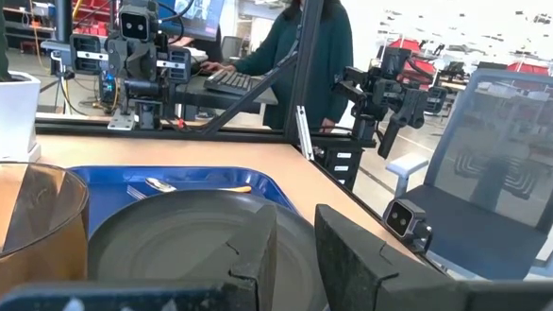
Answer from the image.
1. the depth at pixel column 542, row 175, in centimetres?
~84.5 cm
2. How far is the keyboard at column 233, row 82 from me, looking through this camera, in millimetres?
~1100 mm
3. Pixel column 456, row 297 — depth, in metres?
~0.037 m
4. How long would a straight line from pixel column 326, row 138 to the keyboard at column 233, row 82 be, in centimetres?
~43.1 cm
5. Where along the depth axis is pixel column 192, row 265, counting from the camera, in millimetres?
~328 mm
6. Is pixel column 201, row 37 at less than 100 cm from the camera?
No
